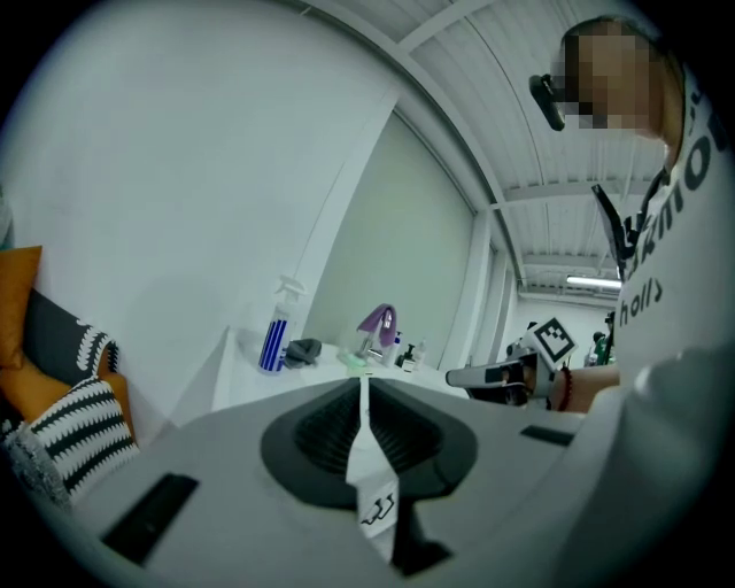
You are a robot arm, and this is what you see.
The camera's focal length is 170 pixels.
Let me know the depth of the surface at (454, 167). [meters] Digits only. Answer: 1.30
Is the surface at (387, 394) nearer to the point the photo was taken from than the surface at (331, 264)? Answer: Yes
Depth estimate for the surface at (477, 347), please. [meters] Digits only. Answer: 2.15
What's the distance to the surface at (316, 245) from the camera position? [meters] Digits only. Answer: 0.61
Please tell me the depth of the surface at (430, 198) as seen from the camera. [meters] Digits only. Answer: 1.23
How far away does the surface at (517, 301) sit from the point where this was shot? [meters] Digits only. Answer: 3.15
